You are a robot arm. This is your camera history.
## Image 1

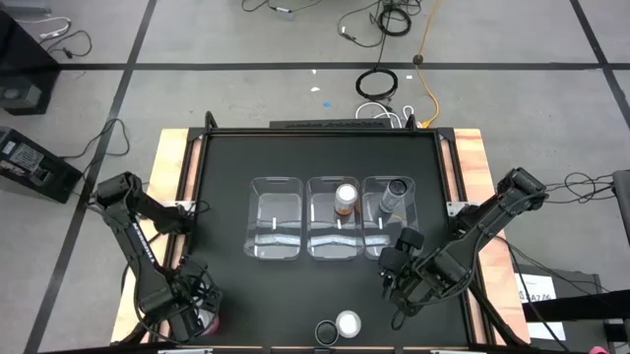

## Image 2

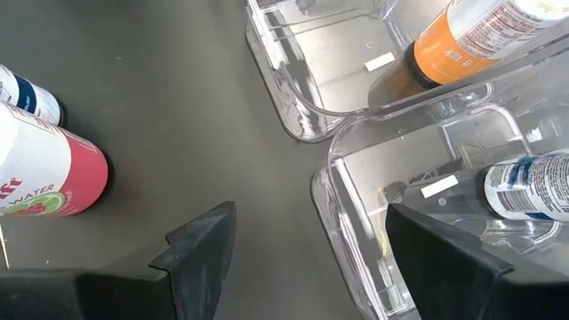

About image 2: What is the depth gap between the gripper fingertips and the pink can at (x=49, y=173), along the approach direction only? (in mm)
65
